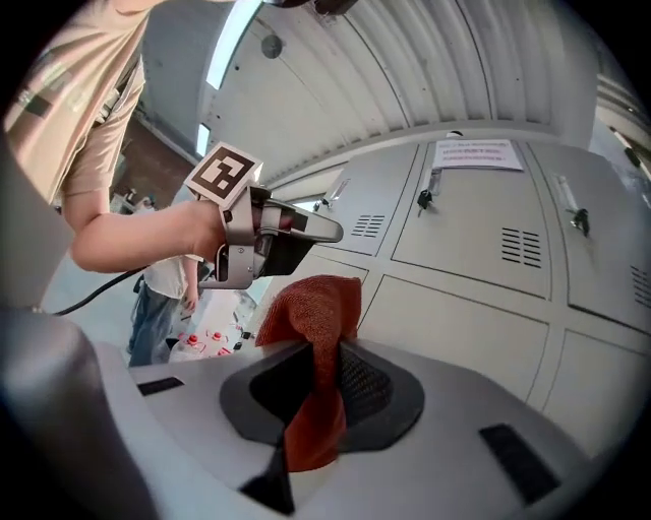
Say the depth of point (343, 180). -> About 0.51 m
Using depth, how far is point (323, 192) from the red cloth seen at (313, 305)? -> About 2.32 m
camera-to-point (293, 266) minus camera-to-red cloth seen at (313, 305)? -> About 0.11 m
